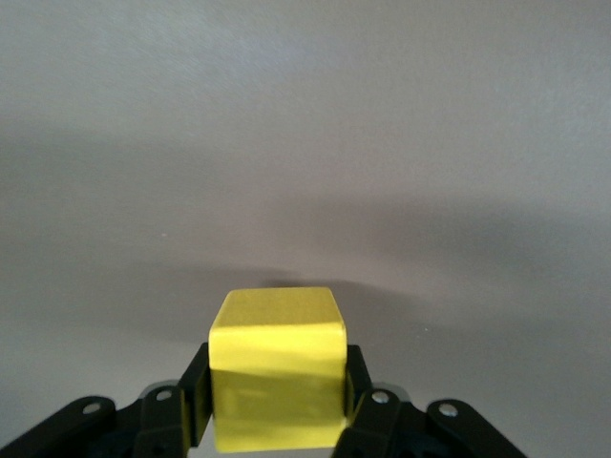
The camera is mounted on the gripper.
The z-distance from the camera to the spot at (511, 287) is 20.3 cm.
The z-distance from the camera to the yellow block at (279, 367) is 13.3 cm.
The z-distance from the camera to the spot at (150, 331) is 22.6 cm.
The z-distance from the camera to the spot at (374, 419) is 10.4 cm.
The z-distance from the camera to the spot at (363, 343) is 21.8 cm.
The z-distance from the camera to the spot at (409, 168) is 19.0 cm.
Between the spot at (284, 172) and the spot at (28, 383), the object deeper in the scene is the spot at (28, 383).
